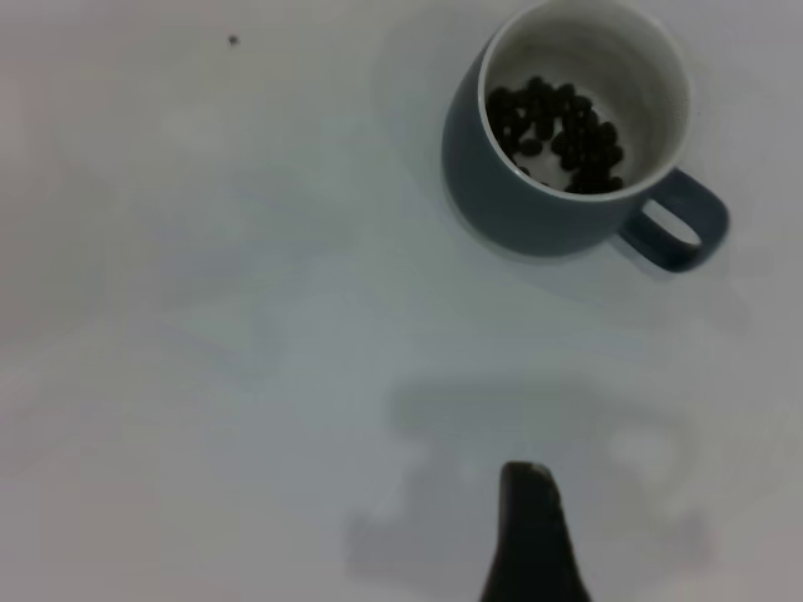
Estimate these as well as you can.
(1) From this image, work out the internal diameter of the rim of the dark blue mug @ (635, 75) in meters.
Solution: About 0.080m.
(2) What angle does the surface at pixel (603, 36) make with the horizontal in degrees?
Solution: About 84°.
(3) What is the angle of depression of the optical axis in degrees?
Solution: About 82°.
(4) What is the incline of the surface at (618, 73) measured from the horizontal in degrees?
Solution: About 83°.
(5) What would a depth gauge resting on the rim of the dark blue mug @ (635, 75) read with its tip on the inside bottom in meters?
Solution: About 0.076m.
